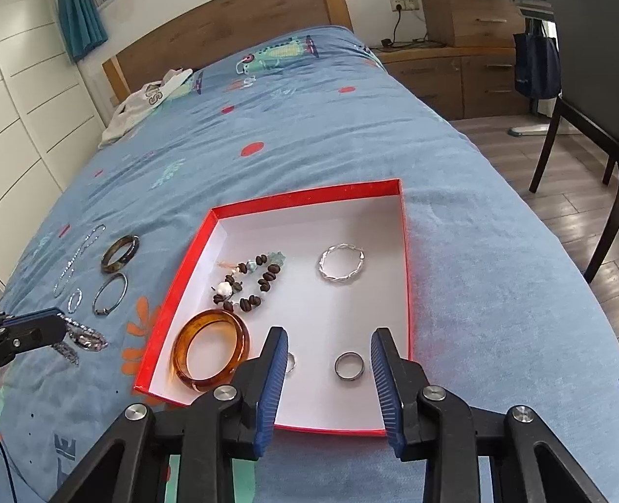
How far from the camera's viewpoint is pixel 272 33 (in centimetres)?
137.5

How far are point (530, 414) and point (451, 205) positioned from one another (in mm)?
246

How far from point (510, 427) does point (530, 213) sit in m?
0.286

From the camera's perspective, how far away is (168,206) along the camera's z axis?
0.446 meters

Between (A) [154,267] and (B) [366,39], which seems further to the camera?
(B) [366,39]

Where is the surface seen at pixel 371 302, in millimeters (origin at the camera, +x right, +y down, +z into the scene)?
(47, 38, 223)

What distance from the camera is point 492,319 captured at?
0.179 m

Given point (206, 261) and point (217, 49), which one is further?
point (217, 49)

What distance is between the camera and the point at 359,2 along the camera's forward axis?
4.171 feet

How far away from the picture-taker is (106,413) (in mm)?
220

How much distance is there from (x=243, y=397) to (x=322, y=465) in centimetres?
11.3

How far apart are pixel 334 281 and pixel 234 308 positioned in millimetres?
93

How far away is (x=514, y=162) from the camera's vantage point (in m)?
1.050

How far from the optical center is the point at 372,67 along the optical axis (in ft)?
2.902

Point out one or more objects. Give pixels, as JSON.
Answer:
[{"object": "metal-link watch", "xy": [85, 338]}]

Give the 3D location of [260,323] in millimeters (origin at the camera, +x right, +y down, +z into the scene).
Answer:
(-41, 60, 244)

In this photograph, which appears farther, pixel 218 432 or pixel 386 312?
pixel 386 312

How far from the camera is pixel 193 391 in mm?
213
